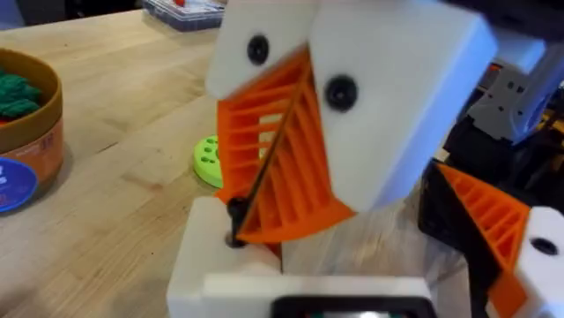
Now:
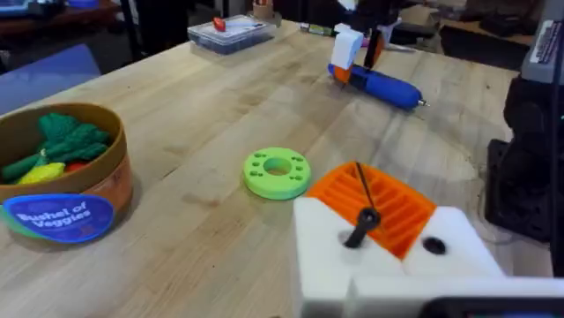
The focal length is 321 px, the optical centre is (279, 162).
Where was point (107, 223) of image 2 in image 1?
[27, 195]
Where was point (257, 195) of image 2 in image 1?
[206, 183]
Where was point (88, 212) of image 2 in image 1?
[4, 179]
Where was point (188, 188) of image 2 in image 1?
[129, 166]
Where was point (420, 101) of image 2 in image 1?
hidden
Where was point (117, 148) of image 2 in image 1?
[51, 110]
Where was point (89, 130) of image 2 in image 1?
[17, 83]
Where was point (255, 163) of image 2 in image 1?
[206, 149]
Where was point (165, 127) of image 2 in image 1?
[106, 96]
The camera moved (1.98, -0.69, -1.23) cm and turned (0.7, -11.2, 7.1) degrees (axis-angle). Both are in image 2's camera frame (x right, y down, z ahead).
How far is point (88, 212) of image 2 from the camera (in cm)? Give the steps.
Same point in image 1: (4, 179)
Lens distortion: small
With the camera's turn undone = (4, 179) rotated by (-0.7, 11.2, -7.1) degrees = (102, 207)
Parallax in x = 102 - 88 = 14 px
Pixels from centre = 102 - 279 = -177 px
Depth = (focal length * move right - pixels from centre * move ahead) / parallax = (321 * 1.98 - (-177) * (-1.23)) / 14 = (635.58 - 217.71) / 14 = 417.87 / 14 = 29.8 cm
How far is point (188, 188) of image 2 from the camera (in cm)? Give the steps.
Same point in image 1: (129, 166)
Lens distortion: small
With the camera's turn undone = (129, 166) rotated by (-0.7, 11.2, -7.1) degrees = (201, 183)
Parallax in x = 201 - 188 = 13 px
Pixels from centre = 201 - 279 = -78 px
Depth = (focal length * move right - pixels from centre * move ahead) / parallax = (321 * 1.98 - (-78) * (-1.23)) / 13 = (635.58 - 95.94) / 13 = 539.64 / 13 = 41.5 cm
